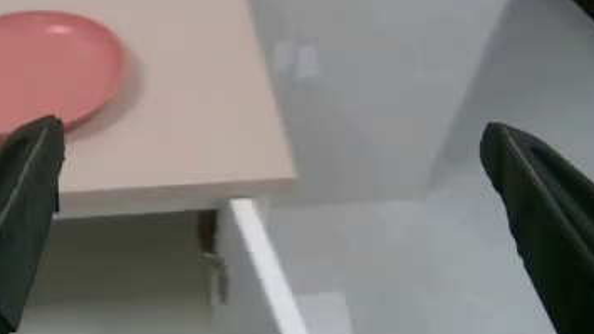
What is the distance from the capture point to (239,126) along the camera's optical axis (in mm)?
459

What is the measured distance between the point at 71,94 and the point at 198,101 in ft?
0.36

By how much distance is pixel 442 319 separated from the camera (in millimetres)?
1258

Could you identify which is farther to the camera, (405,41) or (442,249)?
(442,249)

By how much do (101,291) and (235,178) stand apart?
40.2 cm

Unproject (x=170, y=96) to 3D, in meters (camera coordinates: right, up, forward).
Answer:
(-0.113, 0.062, 0.472)

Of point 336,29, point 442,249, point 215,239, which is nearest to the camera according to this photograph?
point 215,239

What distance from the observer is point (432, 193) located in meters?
1.48

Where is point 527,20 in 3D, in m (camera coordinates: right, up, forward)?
(0.824, 0.530, 2.065)

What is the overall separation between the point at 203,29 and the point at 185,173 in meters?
0.21

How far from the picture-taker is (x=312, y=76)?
1.09 metres

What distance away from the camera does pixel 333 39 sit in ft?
3.38

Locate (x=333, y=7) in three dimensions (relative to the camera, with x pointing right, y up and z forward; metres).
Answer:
(0.060, 0.283, 0.978)

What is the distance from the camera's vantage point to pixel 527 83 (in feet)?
6.07

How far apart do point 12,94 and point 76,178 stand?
0.391ft

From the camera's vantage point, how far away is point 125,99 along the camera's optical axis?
1.509 ft

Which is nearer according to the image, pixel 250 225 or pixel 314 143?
pixel 250 225

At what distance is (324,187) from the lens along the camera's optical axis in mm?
1350

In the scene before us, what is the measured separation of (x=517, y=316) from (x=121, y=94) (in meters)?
1.12

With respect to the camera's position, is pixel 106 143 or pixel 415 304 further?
pixel 415 304

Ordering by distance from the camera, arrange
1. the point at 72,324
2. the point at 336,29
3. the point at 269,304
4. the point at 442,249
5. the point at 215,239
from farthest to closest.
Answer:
the point at 442,249, the point at 336,29, the point at 72,324, the point at 215,239, the point at 269,304

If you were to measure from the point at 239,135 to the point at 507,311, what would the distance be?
1.05 metres

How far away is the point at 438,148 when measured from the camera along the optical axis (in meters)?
1.33
